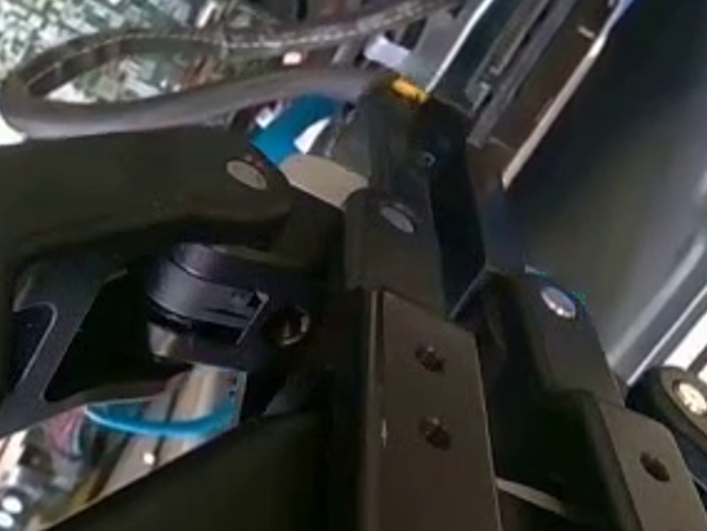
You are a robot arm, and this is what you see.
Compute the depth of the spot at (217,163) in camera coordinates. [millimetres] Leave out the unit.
113
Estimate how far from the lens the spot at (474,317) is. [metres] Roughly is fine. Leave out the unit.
0.13
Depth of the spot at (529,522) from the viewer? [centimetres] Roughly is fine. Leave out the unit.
9
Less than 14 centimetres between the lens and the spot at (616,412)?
yes
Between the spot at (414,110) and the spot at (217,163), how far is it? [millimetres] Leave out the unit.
54
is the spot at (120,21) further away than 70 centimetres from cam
no
